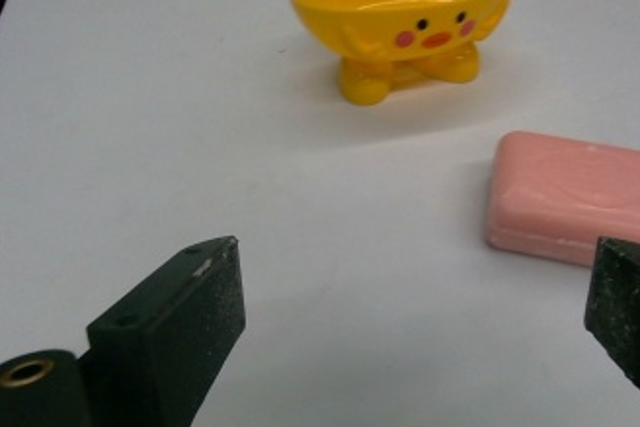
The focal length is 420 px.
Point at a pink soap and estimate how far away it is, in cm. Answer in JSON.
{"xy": [580, 190], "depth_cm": 16.7}
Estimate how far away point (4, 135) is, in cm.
22.1
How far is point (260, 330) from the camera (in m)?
0.16
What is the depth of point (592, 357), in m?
0.16
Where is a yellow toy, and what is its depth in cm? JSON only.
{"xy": [387, 34], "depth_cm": 20.1}
